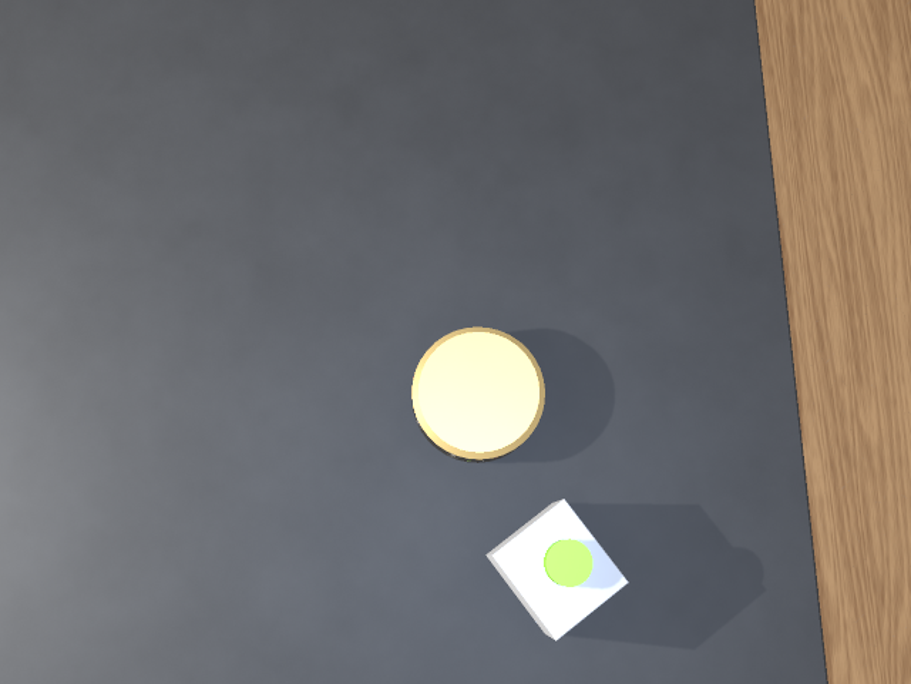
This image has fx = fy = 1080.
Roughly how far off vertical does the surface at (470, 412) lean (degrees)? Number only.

90

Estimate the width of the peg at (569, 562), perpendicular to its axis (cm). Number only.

2.8

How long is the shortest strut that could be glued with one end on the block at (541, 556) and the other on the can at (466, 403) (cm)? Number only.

4.2

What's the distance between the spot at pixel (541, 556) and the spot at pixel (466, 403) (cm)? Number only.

10.7

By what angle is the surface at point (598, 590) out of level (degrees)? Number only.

0

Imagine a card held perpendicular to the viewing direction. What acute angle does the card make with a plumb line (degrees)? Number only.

79

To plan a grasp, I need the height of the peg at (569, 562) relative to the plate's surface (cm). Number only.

1.2

